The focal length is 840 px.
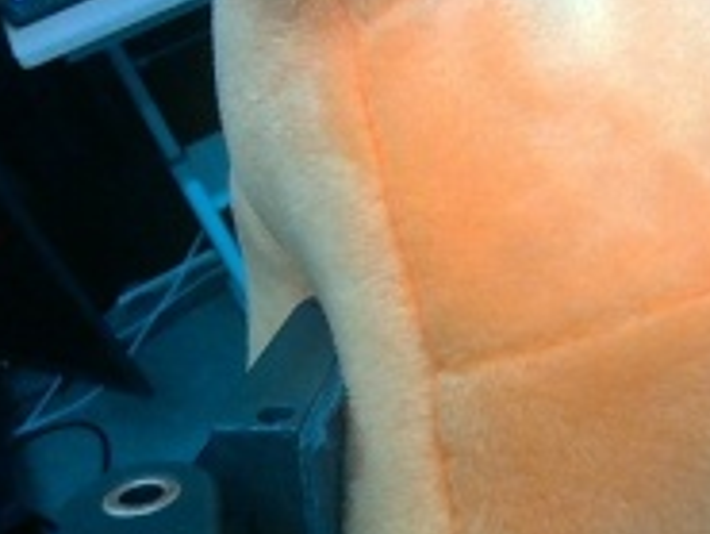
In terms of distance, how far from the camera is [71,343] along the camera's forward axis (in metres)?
1.652

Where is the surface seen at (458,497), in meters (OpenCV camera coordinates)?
(0.009, 0.020, 0.073)

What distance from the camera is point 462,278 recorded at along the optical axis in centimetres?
7.1

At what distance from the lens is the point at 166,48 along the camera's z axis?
1758mm

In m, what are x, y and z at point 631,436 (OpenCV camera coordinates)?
(0.024, 0.014, 0.068)

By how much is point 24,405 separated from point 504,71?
205.0cm

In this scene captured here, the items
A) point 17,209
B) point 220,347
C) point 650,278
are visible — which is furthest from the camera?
point 220,347

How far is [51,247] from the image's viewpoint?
1.457 meters

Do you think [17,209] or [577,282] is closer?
[577,282]

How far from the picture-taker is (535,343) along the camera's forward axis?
0.226ft

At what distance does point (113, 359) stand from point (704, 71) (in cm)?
159.7

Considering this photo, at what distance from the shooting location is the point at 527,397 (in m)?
0.070

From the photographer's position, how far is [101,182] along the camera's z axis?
202.4 centimetres

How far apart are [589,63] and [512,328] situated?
25mm

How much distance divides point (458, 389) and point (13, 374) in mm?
2170

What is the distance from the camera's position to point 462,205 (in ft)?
0.234

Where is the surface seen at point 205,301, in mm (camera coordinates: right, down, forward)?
(-337, 84, 2055)

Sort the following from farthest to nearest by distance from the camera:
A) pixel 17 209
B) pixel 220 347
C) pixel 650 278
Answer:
pixel 220 347, pixel 17 209, pixel 650 278

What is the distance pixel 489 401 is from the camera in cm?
7.1

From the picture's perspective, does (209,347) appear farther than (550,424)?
Yes

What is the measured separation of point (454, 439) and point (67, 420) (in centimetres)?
191.6
